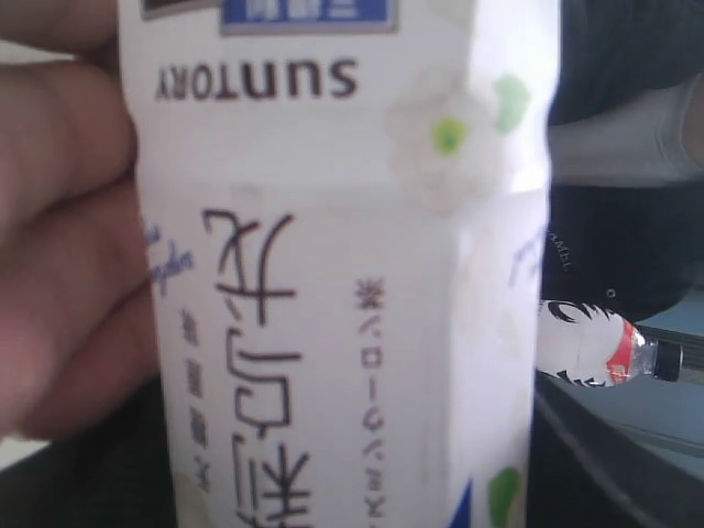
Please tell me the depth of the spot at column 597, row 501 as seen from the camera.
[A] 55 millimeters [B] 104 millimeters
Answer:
[A]
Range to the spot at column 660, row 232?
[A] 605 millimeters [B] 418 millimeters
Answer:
[A]
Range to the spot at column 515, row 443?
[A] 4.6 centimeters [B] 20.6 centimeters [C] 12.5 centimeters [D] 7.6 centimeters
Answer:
[D]
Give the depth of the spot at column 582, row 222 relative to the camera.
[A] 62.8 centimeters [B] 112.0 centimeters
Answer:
[A]
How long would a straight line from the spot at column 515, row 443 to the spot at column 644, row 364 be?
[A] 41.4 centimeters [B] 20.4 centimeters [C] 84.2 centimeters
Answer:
[A]
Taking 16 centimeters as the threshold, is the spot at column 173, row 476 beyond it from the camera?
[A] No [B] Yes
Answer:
[A]
